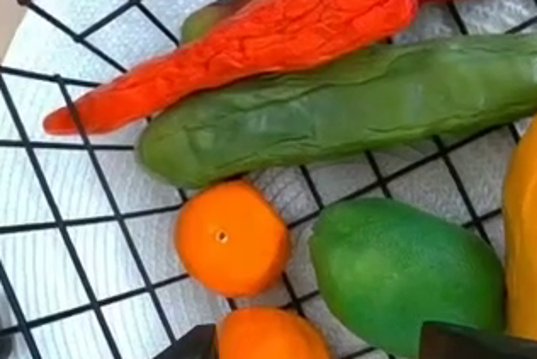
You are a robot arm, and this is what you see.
If someone named the wrong side of the green fruit @ <408, 273> for the orange @ <231, 235> from the camera's view, which side would a correction say: right or left?
Answer: Left
If the orange @ <231, 235> tows the green fruit @ <408, 273> behind it, which way is the pair heading in the image, right or left?
Answer: Left
